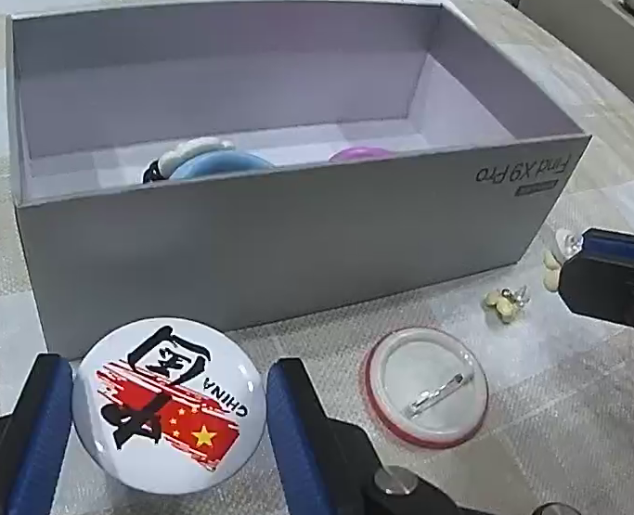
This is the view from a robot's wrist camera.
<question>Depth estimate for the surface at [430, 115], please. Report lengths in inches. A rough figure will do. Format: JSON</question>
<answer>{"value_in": 10}</answer>
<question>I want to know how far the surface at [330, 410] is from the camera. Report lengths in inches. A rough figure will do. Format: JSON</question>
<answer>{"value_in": 6}</answer>
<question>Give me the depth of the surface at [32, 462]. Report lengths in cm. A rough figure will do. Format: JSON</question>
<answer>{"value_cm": 8}</answer>
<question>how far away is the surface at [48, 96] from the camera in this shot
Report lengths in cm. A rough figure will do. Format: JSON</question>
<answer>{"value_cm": 18}</answer>
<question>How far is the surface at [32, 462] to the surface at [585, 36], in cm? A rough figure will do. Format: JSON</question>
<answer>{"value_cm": 50}</answer>
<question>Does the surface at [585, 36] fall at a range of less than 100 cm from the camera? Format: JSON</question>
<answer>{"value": true}</answer>
